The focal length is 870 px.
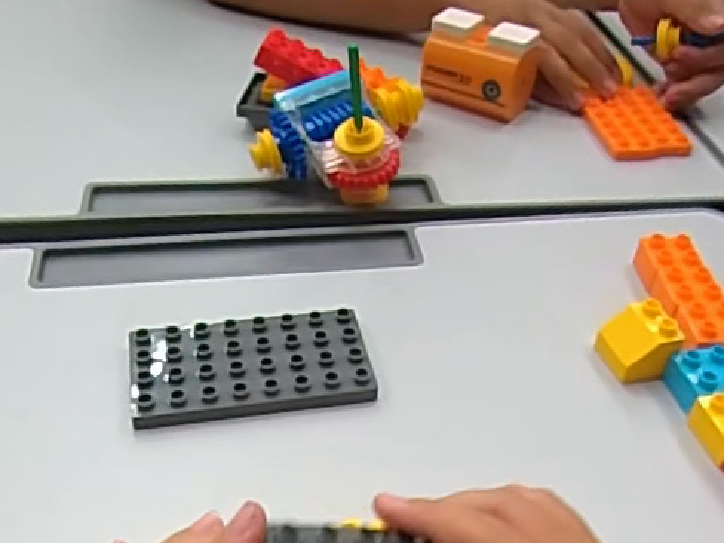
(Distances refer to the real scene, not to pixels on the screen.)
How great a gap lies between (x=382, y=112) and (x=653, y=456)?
289mm

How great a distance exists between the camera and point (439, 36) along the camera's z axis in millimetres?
683

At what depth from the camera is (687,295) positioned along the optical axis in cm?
51.7

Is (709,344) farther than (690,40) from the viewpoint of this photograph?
No

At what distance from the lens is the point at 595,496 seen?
1.425ft

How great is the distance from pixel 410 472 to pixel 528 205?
251 millimetres

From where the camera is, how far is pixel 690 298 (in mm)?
514

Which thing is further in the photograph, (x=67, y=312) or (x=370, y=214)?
(x=370, y=214)

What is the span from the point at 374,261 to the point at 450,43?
8.64 inches

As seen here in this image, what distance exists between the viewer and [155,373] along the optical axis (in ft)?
1.474

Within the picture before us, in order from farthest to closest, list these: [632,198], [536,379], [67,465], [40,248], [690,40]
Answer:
[690,40] → [632,198] → [40,248] → [536,379] → [67,465]

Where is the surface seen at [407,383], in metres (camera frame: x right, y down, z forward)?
(0.024, 0.061, 0.473)

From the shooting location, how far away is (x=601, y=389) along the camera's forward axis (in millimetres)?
479

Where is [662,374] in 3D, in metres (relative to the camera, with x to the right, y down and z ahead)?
(0.163, 0.056, 0.482)

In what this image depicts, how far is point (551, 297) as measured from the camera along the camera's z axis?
1.758 feet

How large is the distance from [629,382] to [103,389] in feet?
0.931

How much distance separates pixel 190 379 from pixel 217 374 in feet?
0.046

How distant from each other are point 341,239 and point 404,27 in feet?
1.048

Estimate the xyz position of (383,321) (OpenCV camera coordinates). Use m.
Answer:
(0.012, 0.029, 0.501)

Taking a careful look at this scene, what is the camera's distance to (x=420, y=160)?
64.3 centimetres

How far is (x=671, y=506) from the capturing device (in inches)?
16.84

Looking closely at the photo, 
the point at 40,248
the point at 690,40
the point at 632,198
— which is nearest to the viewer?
the point at 40,248

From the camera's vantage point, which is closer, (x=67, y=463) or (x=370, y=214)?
(x=67, y=463)
